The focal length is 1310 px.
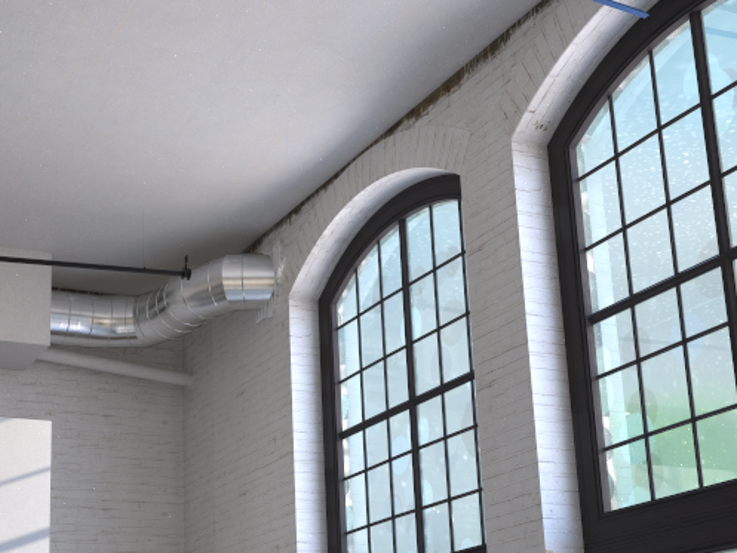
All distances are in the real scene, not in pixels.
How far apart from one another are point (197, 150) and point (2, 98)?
4.77 feet

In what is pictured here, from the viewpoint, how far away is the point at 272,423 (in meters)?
10.2

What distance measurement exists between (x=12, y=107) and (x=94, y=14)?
4.29 ft

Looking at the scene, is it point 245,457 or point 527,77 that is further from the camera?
point 245,457

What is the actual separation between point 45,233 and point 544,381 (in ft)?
16.2

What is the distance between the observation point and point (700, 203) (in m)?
6.76

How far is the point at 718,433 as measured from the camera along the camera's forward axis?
6422 mm

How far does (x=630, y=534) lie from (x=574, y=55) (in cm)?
265

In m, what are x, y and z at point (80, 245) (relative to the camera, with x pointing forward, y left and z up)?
(10.87, 2.39, 0.26)

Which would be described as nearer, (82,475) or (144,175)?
(144,175)

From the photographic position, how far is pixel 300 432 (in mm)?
9916

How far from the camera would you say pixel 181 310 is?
10.7 m

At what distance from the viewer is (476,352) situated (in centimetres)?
781

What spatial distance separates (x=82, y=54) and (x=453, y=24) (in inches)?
87.5

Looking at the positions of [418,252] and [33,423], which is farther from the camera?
[418,252]

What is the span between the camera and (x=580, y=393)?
24.0ft

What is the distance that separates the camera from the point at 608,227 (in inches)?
291

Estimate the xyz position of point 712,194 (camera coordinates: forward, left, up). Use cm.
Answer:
(665, -171, 40)

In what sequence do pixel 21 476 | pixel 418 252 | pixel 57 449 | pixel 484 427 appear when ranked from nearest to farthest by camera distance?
pixel 484 427
pixel 21 476
pixel 418 252
pixel 57 449

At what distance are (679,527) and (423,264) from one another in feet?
10.4

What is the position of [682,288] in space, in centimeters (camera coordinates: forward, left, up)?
(679, -160, -6)

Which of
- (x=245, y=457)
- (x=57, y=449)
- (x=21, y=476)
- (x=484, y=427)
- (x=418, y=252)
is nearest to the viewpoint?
(x=484, y=427)

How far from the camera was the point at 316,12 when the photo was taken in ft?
25.2
